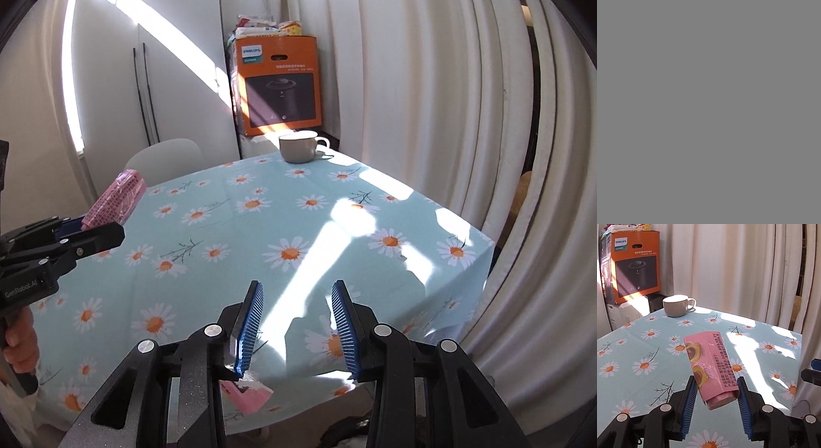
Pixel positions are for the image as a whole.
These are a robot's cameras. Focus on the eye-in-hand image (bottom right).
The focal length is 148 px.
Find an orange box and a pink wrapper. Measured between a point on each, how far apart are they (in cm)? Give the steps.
Orange box: pixel (633, 265), depth ≈ 83.5 cm
Pink wrapper: pixel (712, 365), depth ≈ 10.7 cm
Difference in the image plane ≈ 82.5 cm
Depth difference = 83.5 - 10.7 = 72.8 cm
Straight-line distance = √(difference in the image plane² + depth difference²) = √(82.5² + 72.8²) = 110.0 cm
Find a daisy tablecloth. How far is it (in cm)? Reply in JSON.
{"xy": [608, 379], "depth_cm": 26.2}
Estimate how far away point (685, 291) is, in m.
1.094
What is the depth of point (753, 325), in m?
0.507
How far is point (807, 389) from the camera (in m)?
0.927
